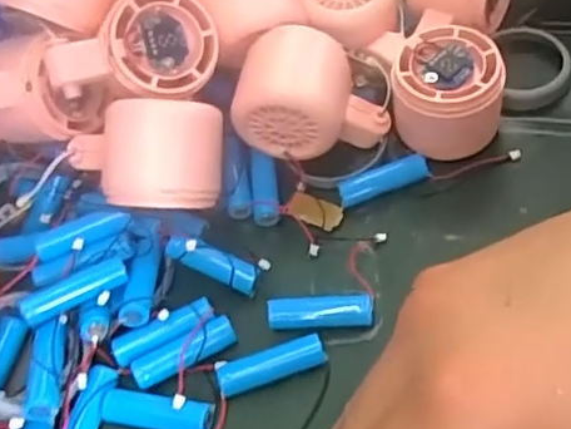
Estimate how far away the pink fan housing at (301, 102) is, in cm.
39.6
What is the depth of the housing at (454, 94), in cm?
39.9
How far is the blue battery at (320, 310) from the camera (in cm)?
35.2
